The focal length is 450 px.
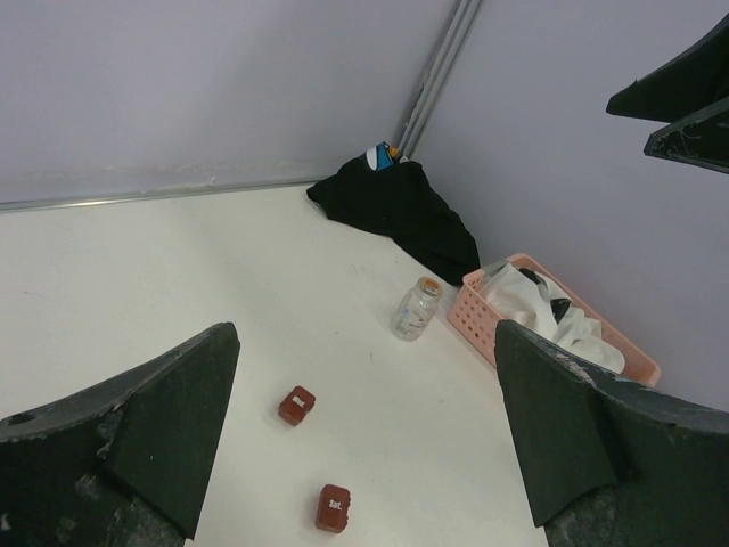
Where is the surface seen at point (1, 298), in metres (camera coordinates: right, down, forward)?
(-0.406, 0.028, 0.483)

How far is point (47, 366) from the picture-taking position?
0.446 m

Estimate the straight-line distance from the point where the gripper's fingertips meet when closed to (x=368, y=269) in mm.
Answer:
604

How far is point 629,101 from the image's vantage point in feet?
1.086

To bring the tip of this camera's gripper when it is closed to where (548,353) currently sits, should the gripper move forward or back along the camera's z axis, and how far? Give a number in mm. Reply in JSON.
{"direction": "back", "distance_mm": 39}

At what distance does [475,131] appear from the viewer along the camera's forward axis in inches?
35.52

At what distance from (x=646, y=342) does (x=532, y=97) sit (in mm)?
476

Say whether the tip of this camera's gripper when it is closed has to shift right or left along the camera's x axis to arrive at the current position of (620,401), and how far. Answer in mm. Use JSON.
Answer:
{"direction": "right", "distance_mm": 48}

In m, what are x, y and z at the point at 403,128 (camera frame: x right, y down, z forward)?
(0.074, -0.330, 1.014)

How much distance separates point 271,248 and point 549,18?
611 millimetres

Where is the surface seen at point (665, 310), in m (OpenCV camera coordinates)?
(0.484, 0.062, 0.724)

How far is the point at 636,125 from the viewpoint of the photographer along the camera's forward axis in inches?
27.42

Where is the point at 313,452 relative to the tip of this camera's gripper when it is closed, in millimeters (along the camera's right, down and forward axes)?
(-60, 177, 334)

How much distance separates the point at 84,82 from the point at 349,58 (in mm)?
421

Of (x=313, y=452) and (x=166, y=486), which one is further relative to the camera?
(x=313, y=452)

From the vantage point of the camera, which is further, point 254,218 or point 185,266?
point 254,218

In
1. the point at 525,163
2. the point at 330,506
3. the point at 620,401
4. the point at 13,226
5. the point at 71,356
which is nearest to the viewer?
the point at 620,401

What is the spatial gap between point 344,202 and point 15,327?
525mm

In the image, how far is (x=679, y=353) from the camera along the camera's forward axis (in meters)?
0.723

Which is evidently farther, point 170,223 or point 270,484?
point 170,223

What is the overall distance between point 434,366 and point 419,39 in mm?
626

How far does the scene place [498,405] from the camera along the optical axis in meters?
0.633

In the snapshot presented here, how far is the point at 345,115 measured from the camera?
88.2 cm

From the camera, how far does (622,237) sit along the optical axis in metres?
0.748

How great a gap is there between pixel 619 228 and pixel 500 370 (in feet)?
2.374

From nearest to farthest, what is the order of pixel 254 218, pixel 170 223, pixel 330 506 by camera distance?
pixel 330 506 → pixel 170 223 → pixel 254 218

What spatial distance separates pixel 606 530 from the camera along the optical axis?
8.1cm
